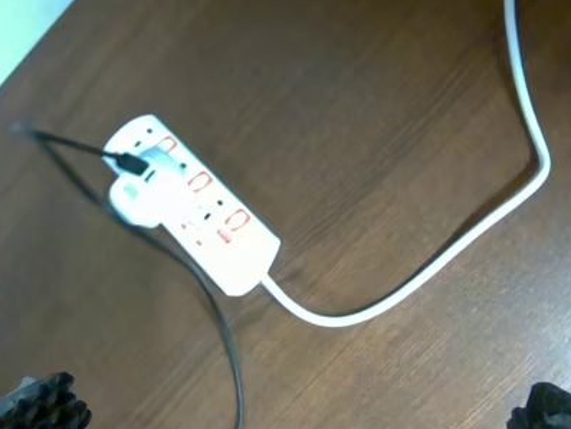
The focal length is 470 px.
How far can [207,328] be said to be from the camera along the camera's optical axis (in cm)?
43.9

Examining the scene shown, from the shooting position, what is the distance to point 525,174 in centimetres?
39.4

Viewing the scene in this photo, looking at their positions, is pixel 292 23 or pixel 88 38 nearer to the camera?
pixel 292 23

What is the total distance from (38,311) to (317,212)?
0.312 meters

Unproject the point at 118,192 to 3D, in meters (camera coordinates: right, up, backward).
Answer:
(-0.149, 0.020, -0.425)

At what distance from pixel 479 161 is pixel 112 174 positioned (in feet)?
1.205

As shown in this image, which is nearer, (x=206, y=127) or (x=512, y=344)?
(x=512, y=344)

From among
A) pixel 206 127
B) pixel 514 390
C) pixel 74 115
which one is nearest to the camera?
pixel 514 390

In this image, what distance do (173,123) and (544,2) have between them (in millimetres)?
375

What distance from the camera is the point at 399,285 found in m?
0.401

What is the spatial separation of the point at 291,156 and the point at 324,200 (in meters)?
0.056

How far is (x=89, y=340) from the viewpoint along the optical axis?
1.540 ft

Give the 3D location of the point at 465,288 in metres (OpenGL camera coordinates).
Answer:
(0.152, -0.063, -0.387)

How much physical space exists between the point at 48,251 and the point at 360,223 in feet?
1.093

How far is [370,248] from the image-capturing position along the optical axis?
0.415 m

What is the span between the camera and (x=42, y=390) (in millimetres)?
83

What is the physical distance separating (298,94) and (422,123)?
0.124 m

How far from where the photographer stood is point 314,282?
0.421 metres

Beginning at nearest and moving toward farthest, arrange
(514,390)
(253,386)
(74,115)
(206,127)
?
1. (514,390)
2. (253,386)
3. (206,127)
4. (74,115)

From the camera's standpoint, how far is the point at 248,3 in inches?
19.91

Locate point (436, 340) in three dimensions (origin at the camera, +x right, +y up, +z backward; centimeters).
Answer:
(12.7, -10.6, -38.4)

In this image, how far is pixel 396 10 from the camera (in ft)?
1.504

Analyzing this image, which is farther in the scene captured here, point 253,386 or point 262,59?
point 262,59
